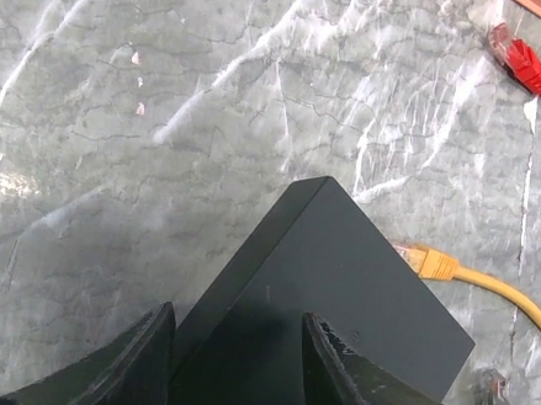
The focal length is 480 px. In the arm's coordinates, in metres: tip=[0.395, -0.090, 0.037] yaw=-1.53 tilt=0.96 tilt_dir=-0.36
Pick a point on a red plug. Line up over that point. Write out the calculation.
Red plug: at (514, 53)
Going straight down, the gripper lands at: (240, 322)
Gap right in the image ≈ 0.147 m
Gap up in the image ≈ 0.117 m
Image right, in the arm's axes = (cos(yaw), sin(yaw)) = (cos(-1.53), sin(-1.53)) = (0.041, -0.999)
Image up, in the arm's axes = (-sin(yaw), cos(yaw)) = (0.999, 0.041)
Move = gap right × image right + gap up × image up = 0.147 × (0.041, -0.999) + 0.117 × (0.999, 0.041) = (0.123, -0.142) m
New position = tip + move = (0.395, -0.090) + (0.123, -0.142) = (0.518, -0.232) m
Length of the move = √(0.123² + (-0.142)²) = 0.188 m
Already lined up (within 0.02 m)? 0.188 ≥ 0.02, so no
